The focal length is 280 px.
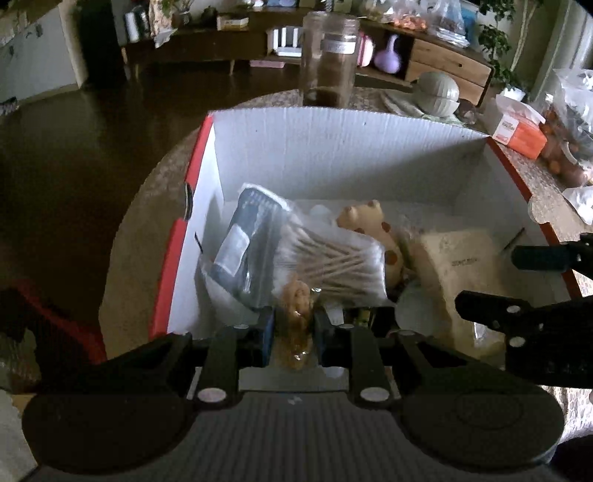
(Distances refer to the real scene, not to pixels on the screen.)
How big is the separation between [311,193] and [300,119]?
0.276ft

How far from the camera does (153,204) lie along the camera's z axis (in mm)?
283

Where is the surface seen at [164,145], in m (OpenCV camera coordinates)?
(-0.640, -0.498, 1.199)

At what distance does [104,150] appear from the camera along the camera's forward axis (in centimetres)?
119.6

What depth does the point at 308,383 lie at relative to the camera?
7.44 inches

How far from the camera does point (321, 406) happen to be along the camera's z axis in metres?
0.06

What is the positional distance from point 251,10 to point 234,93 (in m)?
0.58

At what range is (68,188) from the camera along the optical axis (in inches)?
41.12

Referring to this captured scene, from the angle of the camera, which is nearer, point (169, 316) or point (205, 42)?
point (169, 316)

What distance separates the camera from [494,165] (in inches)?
8.58

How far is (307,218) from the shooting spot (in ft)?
0.67

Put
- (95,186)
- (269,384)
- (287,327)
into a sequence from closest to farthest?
(287,327) < (269,384) < (95,186)

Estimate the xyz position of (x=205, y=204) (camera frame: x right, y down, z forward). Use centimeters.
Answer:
(-6.5, -3.2, 19.8)

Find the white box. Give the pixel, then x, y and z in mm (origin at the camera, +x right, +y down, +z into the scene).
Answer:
[333,148], at (36, -89, 239)

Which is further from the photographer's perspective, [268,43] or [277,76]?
[277,76]

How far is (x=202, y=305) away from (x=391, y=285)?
140 millimetres

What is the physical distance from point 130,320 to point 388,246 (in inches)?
8.99

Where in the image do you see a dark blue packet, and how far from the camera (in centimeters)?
(244, 252), 18.0 centimeters

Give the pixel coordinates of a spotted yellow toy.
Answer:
(374, 230)

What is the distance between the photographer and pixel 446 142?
231 mm
